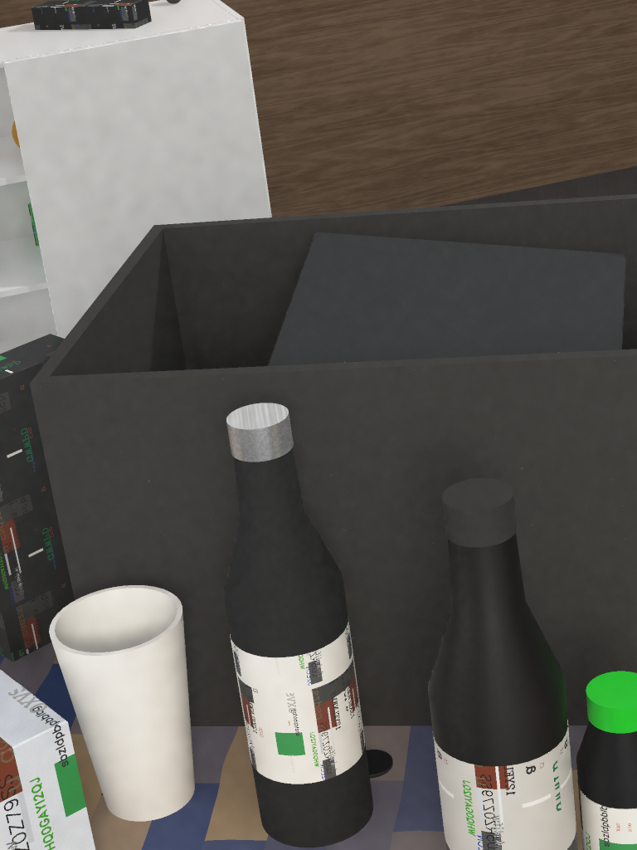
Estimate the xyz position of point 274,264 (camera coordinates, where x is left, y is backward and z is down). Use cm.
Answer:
(2.9, -115.8, -10.6)

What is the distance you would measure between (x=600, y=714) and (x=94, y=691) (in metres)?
0.269

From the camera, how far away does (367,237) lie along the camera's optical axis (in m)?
1.105

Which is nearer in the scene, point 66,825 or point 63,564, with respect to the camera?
point 66,825

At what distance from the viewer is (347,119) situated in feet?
14.579

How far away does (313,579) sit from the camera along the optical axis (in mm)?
851

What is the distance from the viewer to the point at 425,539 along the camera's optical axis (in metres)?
0.939

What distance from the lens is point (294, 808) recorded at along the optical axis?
0.895 meters

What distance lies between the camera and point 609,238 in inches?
43.75

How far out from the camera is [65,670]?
2.975 ft

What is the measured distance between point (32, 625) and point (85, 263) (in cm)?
167.9

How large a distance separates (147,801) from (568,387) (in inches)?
12.29

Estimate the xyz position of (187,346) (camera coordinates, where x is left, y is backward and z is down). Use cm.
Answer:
(8.9, -119.5, -5.3)

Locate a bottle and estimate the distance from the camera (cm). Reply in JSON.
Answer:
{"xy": [497, 691], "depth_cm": 74.4}

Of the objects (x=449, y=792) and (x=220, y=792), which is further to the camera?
(x=220, y=792)

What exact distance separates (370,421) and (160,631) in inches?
6.42

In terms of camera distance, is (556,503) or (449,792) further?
(556,503)

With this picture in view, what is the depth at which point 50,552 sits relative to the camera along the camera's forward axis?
110.8 cm
